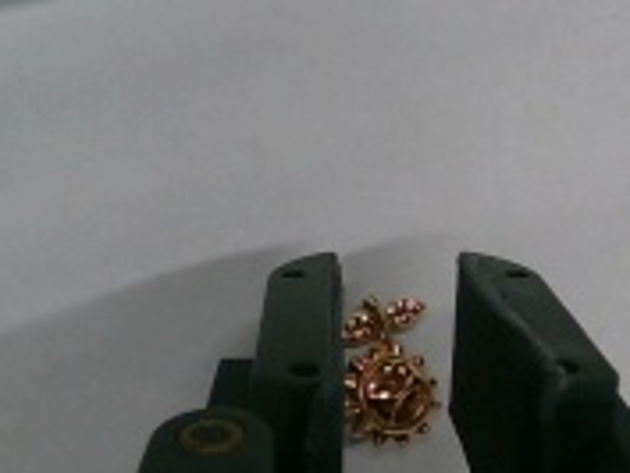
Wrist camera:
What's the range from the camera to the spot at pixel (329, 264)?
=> About 11.0 cm.
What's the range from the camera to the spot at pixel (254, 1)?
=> About 11.9 cm.
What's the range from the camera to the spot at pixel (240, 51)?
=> About 11.7 cm.
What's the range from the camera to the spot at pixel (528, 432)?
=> About 7.6 cm.
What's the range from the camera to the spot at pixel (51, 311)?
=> About 10.4 cm.
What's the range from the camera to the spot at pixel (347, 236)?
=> About 11.6 cm.
